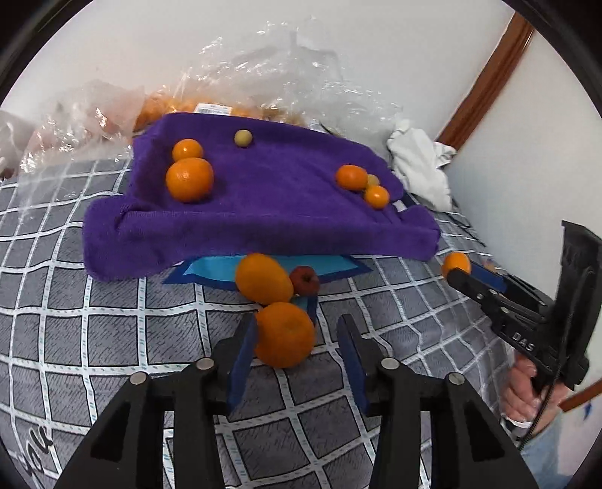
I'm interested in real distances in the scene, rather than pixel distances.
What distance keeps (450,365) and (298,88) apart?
47.0 centimetres

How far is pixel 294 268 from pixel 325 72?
0.402 m

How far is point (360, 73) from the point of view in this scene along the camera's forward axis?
0.354 metres

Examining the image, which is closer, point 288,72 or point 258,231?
point 258,231

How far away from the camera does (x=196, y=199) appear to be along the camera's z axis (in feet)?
0.586

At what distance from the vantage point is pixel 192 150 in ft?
0.643

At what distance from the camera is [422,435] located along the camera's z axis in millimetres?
126

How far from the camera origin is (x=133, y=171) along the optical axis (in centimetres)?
14.5

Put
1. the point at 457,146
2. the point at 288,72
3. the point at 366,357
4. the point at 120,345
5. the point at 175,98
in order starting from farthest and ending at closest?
the point at 457,146, the point at 288,72, the point at 175,98, the point at 120,345, the point at 366,357

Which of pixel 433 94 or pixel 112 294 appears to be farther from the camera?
pixel 433 94

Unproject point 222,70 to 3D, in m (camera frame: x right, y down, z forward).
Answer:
(-0.125, -0.315, 0.270)

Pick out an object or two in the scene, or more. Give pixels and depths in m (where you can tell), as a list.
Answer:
- blue star mat (211,273): 0.158 m
- purple towel (263,211)
- small red apple (306,280): 0.164 m

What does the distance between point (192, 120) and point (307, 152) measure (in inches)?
6.78

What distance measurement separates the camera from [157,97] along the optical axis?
9.93 inches

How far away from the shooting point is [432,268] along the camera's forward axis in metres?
0.263

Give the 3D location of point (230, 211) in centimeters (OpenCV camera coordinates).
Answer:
(-5.9, -4.4, 19.6)

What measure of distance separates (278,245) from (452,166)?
682 mm

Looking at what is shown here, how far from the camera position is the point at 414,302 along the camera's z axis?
21.2cm
